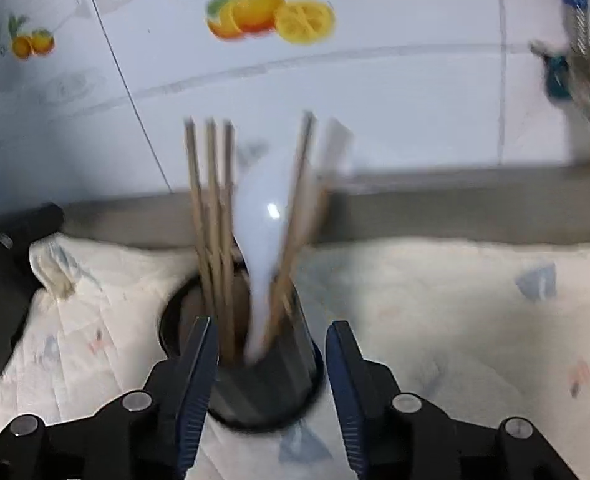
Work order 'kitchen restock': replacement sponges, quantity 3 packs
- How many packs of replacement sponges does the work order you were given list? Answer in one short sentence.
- The work order lists 3 packs of replacement sponges.
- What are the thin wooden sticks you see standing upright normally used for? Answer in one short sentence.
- They look like chopsticks, which are normally used for picking up food when eating or cooking.
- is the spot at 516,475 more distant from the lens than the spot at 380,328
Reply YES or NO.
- NO.
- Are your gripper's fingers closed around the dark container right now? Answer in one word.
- No
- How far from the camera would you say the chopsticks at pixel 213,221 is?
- Roughly 288 millimetres.
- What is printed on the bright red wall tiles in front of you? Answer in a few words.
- The tiles are white, with fruit pictures.
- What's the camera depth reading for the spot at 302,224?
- Roughly 247 millimetres.
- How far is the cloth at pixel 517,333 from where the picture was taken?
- Roughly 299 millimetres.
